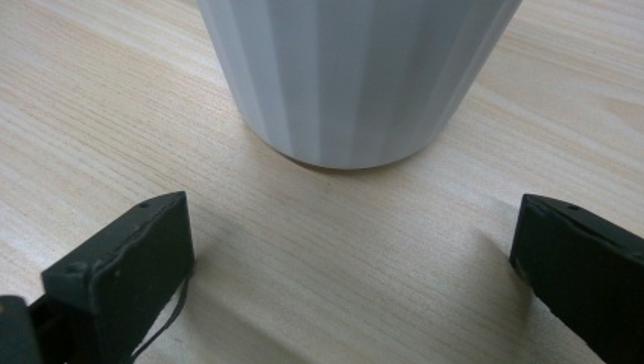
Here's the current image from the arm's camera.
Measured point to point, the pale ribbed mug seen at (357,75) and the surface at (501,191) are 71 mm apart.
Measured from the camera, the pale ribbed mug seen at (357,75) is 69 mm away.
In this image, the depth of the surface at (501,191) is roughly 110 mm.
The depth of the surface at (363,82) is 72 mm.
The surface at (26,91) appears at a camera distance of 130 mm.
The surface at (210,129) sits 121 mm from the camera.
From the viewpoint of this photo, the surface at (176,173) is 113 mm away.
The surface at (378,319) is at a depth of 92 mm.
